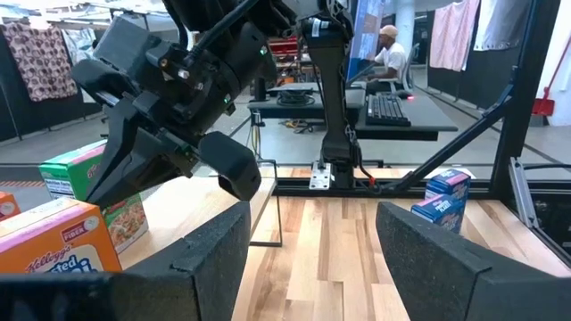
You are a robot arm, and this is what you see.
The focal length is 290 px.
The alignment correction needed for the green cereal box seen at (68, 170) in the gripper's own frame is 0.224 m to the left and 0.046 m down.
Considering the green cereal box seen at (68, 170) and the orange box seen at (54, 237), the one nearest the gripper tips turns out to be the orange box.
